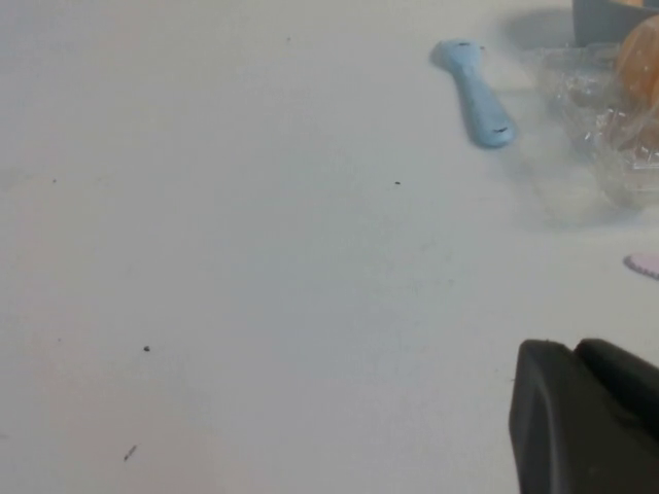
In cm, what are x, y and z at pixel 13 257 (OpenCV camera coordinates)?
(-16.9, 0.2, 33.6)

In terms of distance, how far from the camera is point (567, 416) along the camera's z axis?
3.31 inches

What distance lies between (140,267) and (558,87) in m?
0.277

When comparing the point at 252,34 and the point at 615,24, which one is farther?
the point at 252,34

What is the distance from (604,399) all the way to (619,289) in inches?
8.43

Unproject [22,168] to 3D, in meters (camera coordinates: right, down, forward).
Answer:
(-0.197, -0.054, 0.402)

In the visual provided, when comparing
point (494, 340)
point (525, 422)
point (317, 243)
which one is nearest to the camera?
point (525, 422)

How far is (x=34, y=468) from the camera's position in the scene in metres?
0.240

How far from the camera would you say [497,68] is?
0.439 metres

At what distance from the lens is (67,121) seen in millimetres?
445

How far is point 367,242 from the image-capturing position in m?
0.320

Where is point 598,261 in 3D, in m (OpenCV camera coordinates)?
(0.126, 0.004, 0.297)

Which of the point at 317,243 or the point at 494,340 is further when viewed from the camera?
the point at 317,243

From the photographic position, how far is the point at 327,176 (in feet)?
1.193

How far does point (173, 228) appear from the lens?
1.120 feet

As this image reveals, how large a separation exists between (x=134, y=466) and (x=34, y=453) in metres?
0.042

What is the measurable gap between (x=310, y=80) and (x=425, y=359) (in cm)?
26.2

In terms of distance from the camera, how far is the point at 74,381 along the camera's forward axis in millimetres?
271

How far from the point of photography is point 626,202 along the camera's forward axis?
324 millimetres

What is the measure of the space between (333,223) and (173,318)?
96mm

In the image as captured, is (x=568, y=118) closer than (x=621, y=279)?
No

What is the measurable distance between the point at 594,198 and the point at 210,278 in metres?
0.203

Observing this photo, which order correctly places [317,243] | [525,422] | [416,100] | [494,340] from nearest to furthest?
[525,422], [494,340], [317,243], [416,100]
